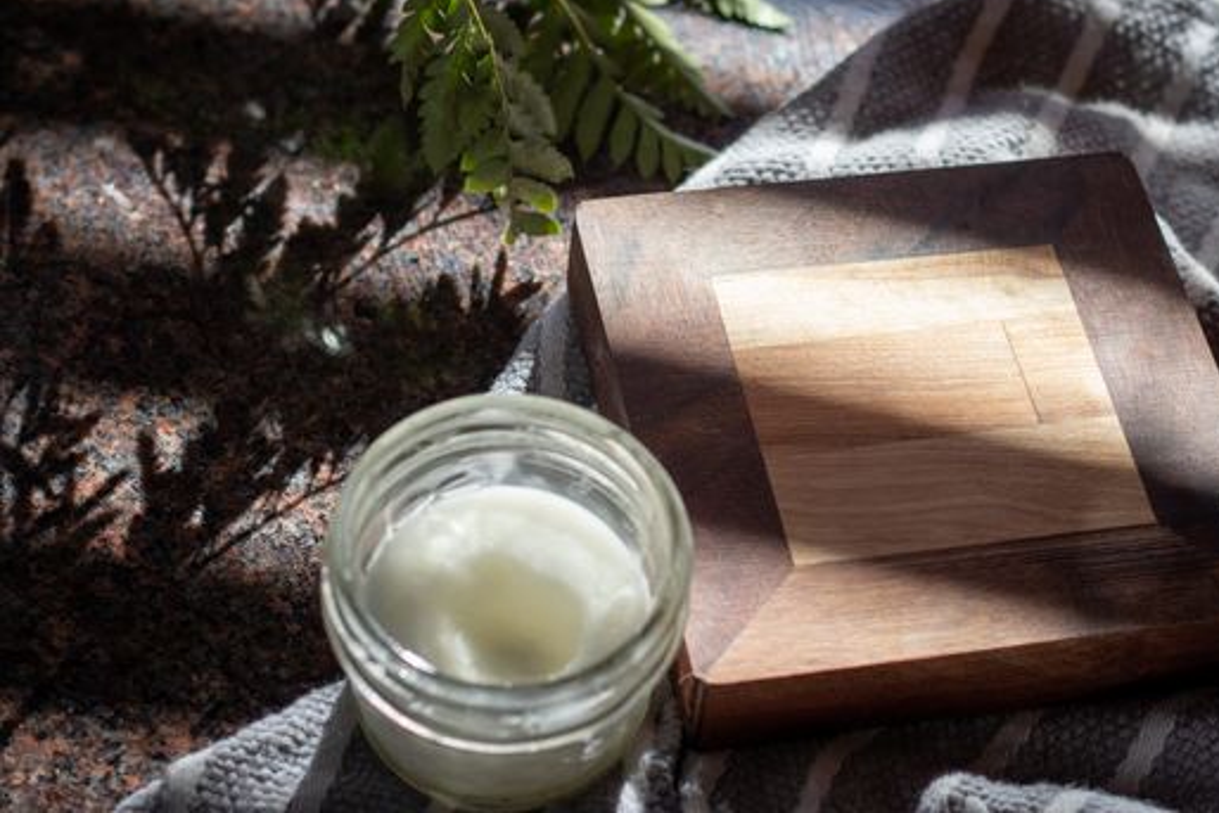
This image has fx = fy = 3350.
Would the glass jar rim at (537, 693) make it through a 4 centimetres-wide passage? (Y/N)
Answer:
N
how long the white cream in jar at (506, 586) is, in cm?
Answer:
5.5
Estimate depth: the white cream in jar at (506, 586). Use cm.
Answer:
65.5
